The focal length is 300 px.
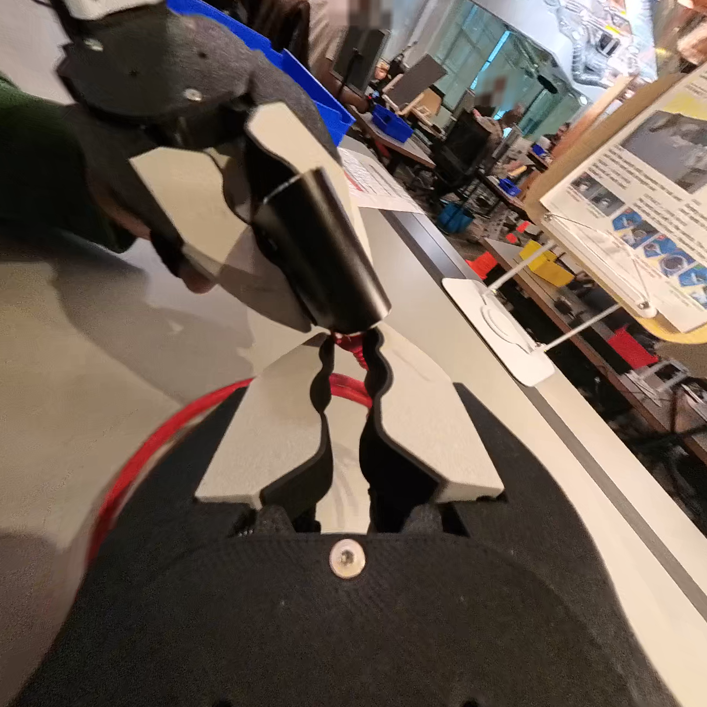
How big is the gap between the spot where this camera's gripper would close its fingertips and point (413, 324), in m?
0.259

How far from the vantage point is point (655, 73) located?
160.29 inches

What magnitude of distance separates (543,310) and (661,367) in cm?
55.0

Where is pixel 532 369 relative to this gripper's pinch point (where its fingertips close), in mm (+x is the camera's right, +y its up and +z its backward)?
(295, -36, -342)

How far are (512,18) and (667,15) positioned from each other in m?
2.651

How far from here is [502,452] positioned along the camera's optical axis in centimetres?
7.2

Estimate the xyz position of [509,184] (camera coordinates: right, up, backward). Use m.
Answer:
(2.041, 2.220, -3.892)

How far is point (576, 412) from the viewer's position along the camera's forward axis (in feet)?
1.585

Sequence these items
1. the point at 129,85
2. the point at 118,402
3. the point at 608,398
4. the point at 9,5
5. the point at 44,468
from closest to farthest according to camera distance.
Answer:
the point at 129,85 → the point at 44,468 → the point at 118,402 → the point at 9,5 → the point at 608,398

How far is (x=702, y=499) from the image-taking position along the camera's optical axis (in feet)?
4.121

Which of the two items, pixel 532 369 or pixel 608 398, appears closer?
pixel 532 369

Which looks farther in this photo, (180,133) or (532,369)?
(532,369)

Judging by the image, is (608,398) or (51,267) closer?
(51,267)

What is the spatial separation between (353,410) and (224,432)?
18.3 centimetres

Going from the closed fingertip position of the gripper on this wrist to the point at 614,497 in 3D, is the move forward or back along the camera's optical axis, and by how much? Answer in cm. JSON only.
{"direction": "forward", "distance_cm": 24.2}

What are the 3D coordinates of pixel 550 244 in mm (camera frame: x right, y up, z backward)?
(337, 187, -508)

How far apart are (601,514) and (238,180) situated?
489 millimetres

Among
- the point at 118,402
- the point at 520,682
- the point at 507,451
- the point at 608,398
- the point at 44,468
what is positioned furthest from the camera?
the point at 608,398

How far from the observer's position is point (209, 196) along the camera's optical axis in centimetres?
11.6

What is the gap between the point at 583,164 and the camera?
0.462 metres

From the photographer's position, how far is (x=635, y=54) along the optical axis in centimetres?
401.7

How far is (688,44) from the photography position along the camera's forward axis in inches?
156.52

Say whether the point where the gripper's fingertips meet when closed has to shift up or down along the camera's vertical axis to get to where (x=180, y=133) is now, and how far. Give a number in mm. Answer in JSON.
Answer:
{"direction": "up", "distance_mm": 85}

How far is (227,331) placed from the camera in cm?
23.9

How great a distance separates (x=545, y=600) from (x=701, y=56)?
23.956 ft

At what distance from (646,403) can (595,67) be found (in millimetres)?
6503

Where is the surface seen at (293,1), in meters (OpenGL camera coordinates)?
(-0.322, 1.884, -1.589)
